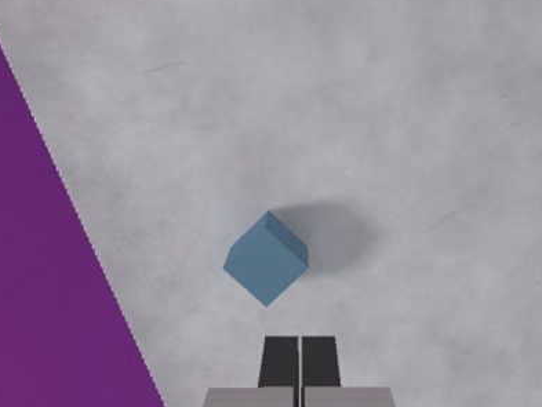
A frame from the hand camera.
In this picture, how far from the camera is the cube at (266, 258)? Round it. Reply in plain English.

Roughly 0.42 m.

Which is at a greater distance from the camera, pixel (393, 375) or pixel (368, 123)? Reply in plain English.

That's pixel (393, 375).

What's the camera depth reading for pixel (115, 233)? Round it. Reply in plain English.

Pixel (115, 233) sits about 0.48 m away.

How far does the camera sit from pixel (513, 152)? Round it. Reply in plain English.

I'd say 0.44 m.

